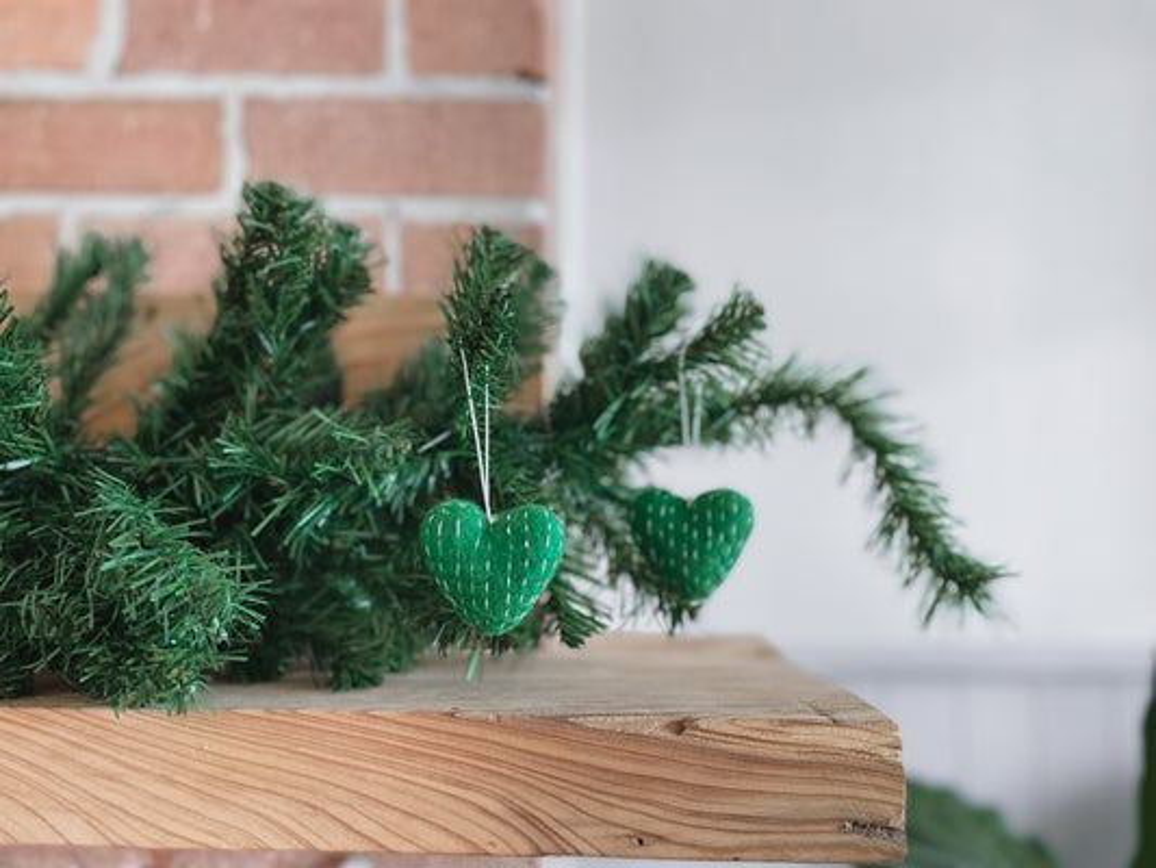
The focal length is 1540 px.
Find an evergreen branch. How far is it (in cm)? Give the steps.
Position in the image: (890, 476)
Endpoints: (771, 372), (990, 608)
Span in the image = sqrt((990 - 771)**2 + (608 - 372)**2) = 322 px
Actual span ~ 15.9 cm
Depth = focal length * actual span / span in the image = 1540 * 15.9 / 322 = 76.0 cm
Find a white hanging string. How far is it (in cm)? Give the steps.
Position in the image: (478, 437)
Endpoints: (463, 350), (491, 519)
Span in the image = sqrt((491 - 463)**2 + (519 - 350)**2) = 171 px
Actual span ~ 7.8 cm
Depth = focal length * actual span / span in the image = 1540 * 7.8 / 171 = 70.2 cm
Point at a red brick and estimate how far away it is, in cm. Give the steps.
Position in the image: (196, 248)
Endpoints: (81, 231), (382, 257)
Span in the image = sqrt((382 - 81)**2 + (257 - 231)**2) = 302 px
Actual span ~ 21.7 cm
Depth = focal length * actual span / span in the image = 1540 * 21.7 / 302 = 110.7 cm
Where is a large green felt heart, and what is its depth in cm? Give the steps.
Position in the image: (493, 560)
Endpoints: (421, 543), (551, 573)
Span in the image = sqrt((551 - 421)**2 + (573 - 543)**2) = 133 px
Actual span ~ 5.6 cm
Depth = focal length * actual span / span in the image = 1540 * 5.6 / 133 = 64.8 cm
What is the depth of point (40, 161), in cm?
111.1
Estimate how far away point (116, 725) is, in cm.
67.5
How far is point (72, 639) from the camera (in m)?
0.669
